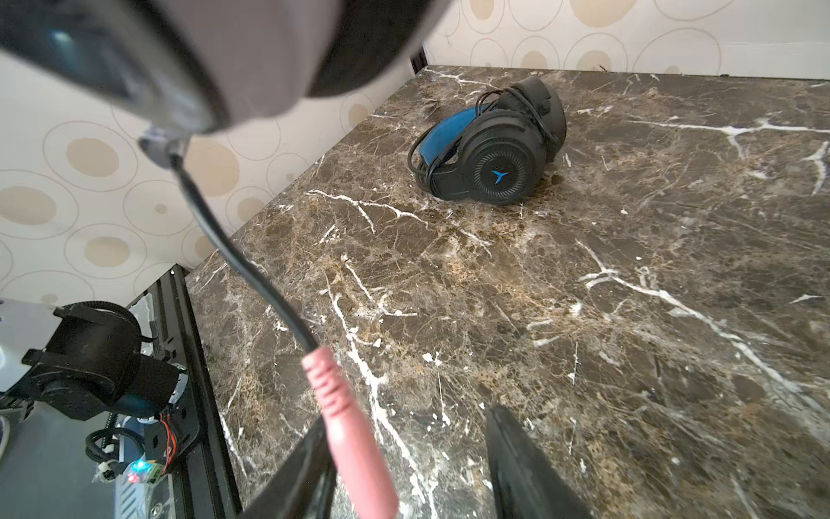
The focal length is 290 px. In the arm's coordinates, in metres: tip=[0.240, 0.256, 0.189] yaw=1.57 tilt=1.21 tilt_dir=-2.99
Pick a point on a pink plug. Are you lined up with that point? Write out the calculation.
Pink plug: pixel (355, 453)
Spot straight below the gripper: (411, 421)
Gap right in the image ≈ -0.004 m
Gap up in the image ≈ -0.012 m
Image right, in the arm's axes = (cos(yaw), sin(yaw)) = (cos(1.57), sin(1.57)) = (0.001, 1.000)
Image up, in the arm's axes = (-sin(yaw), cos(yaw)) = (-1.000, 0.001)
Move = gap right × image right + gap up × image up = -0.004 × (0.001, 1.000) + (-0.012) × (-1.000, 0.001) = (0.012, -0.004) m
Target = tip + move = (0.240, 0.256) + (0.012, -0.004) = (0.252, 0.252) m
Distance to move = √(0.012² + (-0.004)²) = 0.013 m
Lined up (within 0.02 m)? 0.013 < 0.02, so yes
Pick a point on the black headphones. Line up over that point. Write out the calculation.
Black headphones: pixel (505, 136)
Spot straight below the gripper: (411, 421)
Gap right in the image ≈ 0.075 m
Gap up in the image ≈ 0.262 m
Image right, in the arm's axes = (cos(yaw), sin(yaw)) = (cos(1.57), sin(1.57)) = (0.001, 1.000)
Image up, in the arm's axes = (-sin(yaw), cos(yaw)) = (-1.000, 0.001)
Move = gap right × image right + gap up × image up = 0.075 × (0.001, 1.000) + 0.262 × (-1.000, 0.001) = (-0.262, 0.075) m
Target = tip + move = (0.240, 0.256) + (-0.262, 0.075) = (-0.022, 0.331) m
Distance to move = √((-0.262)² + 0.075²) = 0.273 m
Lined up before the move (within 0.02 m)? 0.273 ≥ 0.02, so no
